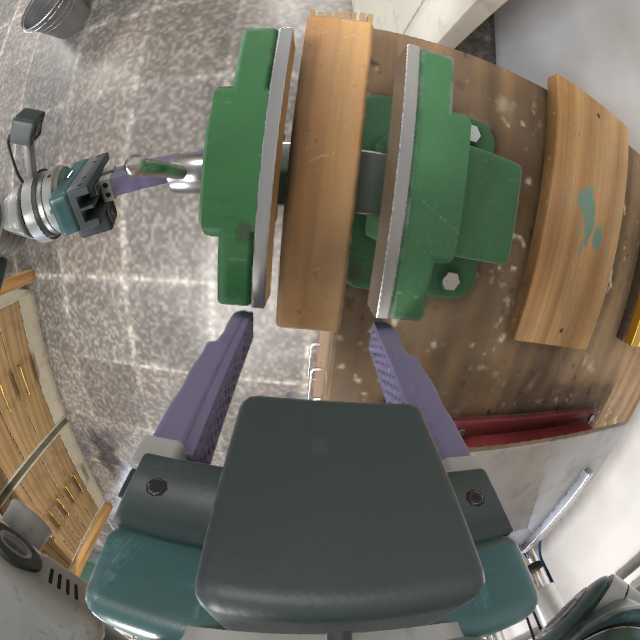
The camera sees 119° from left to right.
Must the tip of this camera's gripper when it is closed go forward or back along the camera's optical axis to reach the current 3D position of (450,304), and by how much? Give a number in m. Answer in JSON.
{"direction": "forward", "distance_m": 0.114}

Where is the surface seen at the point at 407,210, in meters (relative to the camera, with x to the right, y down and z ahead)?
(0.041, -0.051, 0.133)

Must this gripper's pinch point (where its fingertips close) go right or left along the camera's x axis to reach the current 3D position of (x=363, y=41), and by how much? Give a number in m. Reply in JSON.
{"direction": "right", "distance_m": 0.029}

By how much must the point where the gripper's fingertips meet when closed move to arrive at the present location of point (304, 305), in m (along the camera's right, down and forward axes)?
(-0.005, -0.014, 0.014)

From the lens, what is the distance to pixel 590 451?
0.894 ft

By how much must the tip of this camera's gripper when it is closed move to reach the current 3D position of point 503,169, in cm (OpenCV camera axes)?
(13.3, -11.1, 0.2)

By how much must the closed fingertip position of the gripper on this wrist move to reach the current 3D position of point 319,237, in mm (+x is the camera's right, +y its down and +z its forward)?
(4, -52, 0)

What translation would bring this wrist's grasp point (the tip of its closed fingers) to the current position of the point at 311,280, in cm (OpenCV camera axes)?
(-0.1, -2.8, 0.8)

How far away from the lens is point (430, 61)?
0.105m

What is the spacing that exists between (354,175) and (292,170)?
0.112 feet

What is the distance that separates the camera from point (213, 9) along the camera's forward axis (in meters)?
0.720

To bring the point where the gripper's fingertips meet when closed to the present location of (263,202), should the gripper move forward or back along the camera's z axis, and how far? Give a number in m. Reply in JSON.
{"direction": "back", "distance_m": 0.039}

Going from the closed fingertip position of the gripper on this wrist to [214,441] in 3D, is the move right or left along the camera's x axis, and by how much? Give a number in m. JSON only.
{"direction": "left", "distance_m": 0.031}

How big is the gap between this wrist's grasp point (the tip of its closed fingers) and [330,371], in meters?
0.145

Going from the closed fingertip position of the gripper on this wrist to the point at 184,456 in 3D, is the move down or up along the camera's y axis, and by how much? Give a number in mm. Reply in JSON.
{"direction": "down", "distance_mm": 31}

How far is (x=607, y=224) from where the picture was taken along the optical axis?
9.11 inches

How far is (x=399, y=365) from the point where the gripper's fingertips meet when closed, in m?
0.059

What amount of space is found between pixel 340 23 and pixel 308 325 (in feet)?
0.623

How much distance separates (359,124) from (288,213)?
6.5 centimetres

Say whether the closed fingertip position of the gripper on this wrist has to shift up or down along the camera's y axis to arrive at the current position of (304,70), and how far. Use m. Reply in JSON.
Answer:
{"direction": "up", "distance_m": 0.145}
